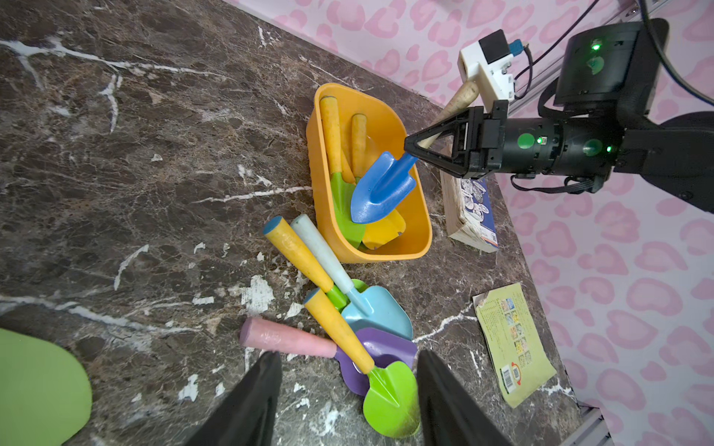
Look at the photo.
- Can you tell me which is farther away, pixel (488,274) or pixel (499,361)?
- Looks like pixel (488,274).
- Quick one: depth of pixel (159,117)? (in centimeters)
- It's about 28.2 cm away.
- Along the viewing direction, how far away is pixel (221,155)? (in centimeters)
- About 30.4 cm from the camera.
